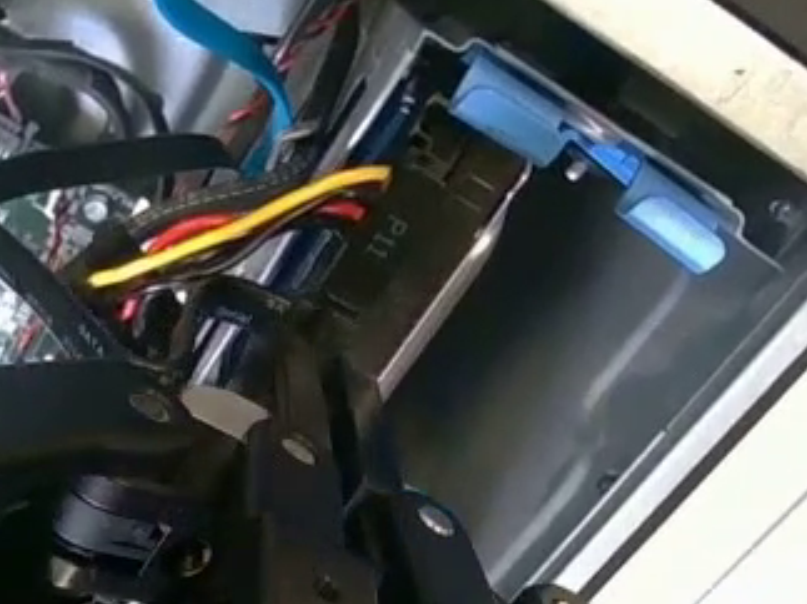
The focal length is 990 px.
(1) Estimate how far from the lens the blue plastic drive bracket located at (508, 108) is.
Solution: 14.1 cm
